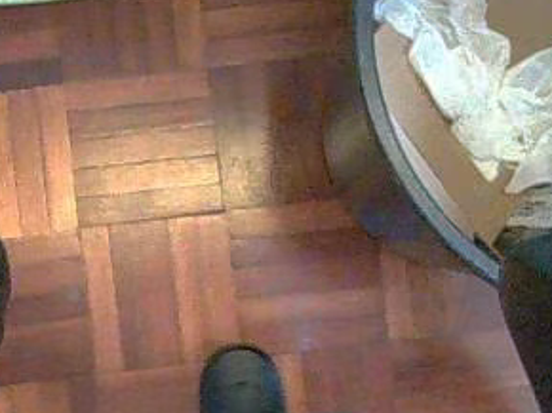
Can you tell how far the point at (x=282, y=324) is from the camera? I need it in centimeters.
63.9 cm

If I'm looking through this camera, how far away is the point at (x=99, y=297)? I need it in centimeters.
62.6 cm

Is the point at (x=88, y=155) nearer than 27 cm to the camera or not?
No

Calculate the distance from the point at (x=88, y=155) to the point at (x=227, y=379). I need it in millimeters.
213 mm

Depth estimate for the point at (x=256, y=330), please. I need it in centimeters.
63.7 cm

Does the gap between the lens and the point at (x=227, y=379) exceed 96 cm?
No

